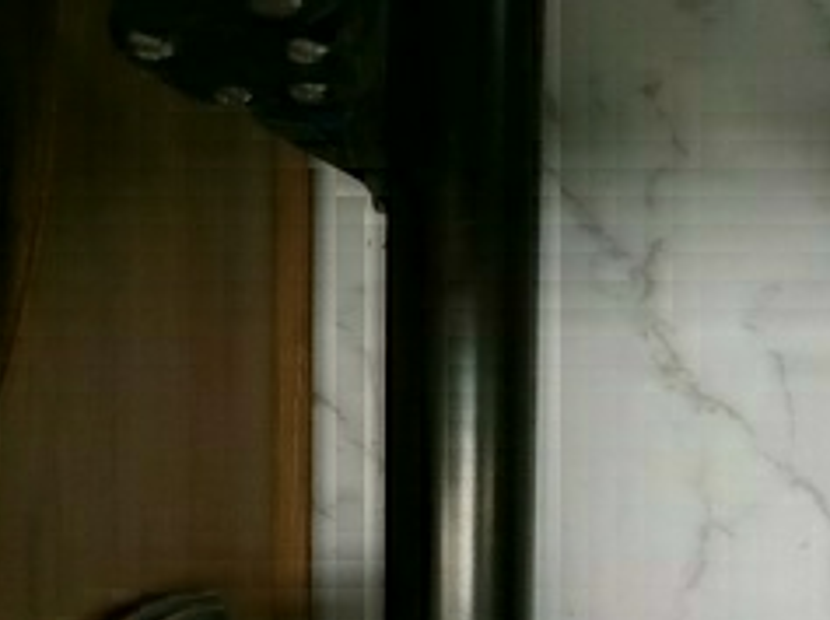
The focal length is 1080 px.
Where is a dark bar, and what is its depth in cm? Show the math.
Position in the image: (464, 43)
Edges: (389, 365), (532, 366)
Size in the image = √((532 − 389)² + (366 − 365)²) = 143 px
Real size ≈ 2.0 cm
Distance = focal length × real size / size in the image = 1080 × 2.0 / 143 = 15.1 cm
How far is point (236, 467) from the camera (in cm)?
19.8
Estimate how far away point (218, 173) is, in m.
0.185
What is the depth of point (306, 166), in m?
0.226
